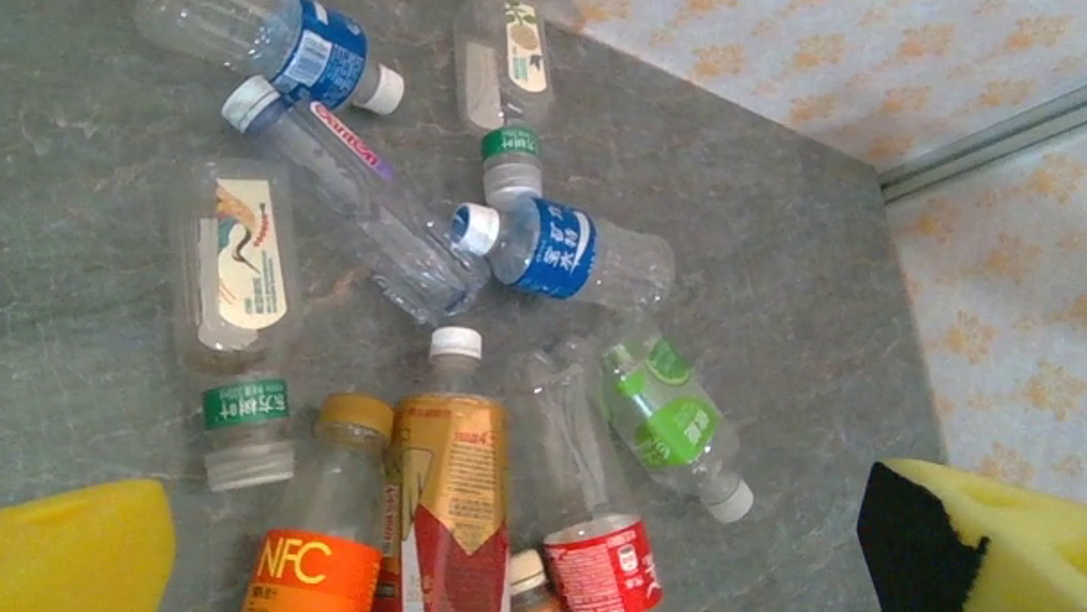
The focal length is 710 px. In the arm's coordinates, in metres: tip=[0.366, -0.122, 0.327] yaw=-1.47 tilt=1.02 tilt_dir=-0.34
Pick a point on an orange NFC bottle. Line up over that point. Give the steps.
Orange NFC bottle: pixel (307, 577)
Spot straight below the gripper: (142, 544)
Error right in the picture ~ 0.062 m
Error up in the picture ~ -0.013 m
Picture right, in the arm's axes = (cos(yaw), sin(yaw)) = (cos(-1.47), sin(-1.47)) = (0.101, -0.995)
Picture up, in the arm's axes = (-sin(yaw), cos(yaw)) = (0.995, 0.101)
Move = error right * picture right + error up * picture up = 0.062 * (0.101, -0.995) + (-0.013) * (0.995, 0.101) = (-0.007, -0.063) m
Target = tip + move = (0.366, -0.122) + (-0.007, -0.063) = (0.359, -0.185) m
Distance to move = sqrt((-0.007)**2 + (-0.063)**2) = 0.063 m
Lined up to begin with (within 0.02 m)? 0.063 >= 0.02, so no
